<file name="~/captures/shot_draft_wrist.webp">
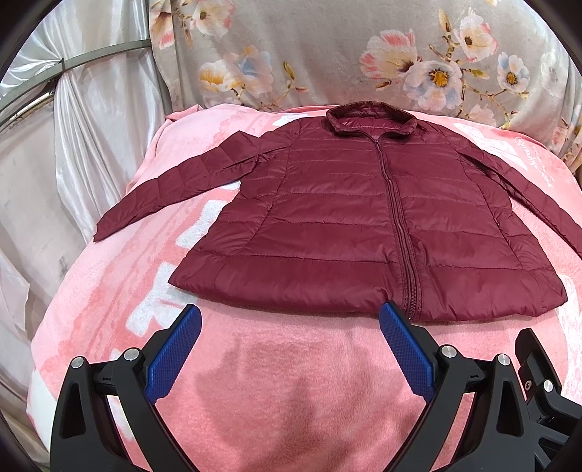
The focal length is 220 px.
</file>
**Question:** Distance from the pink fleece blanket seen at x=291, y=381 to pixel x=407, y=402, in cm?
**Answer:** 10.0

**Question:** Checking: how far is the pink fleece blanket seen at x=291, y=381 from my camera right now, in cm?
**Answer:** 16.3

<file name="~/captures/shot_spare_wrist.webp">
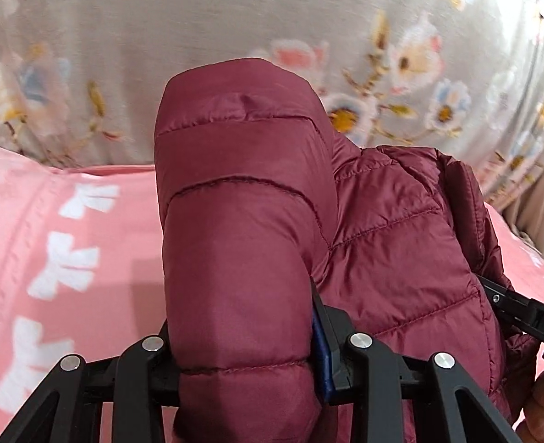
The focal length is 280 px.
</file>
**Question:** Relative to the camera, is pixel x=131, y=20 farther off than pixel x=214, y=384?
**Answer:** yes

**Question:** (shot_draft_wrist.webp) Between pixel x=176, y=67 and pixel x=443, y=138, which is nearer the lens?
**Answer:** pixel x=443, y=138

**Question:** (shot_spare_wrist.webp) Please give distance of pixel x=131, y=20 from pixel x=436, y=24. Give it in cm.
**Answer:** 55.5

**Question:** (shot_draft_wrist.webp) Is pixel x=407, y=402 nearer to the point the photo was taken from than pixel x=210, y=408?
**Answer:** yes

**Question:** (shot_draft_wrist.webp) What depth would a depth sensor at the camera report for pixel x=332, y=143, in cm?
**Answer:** 43.3

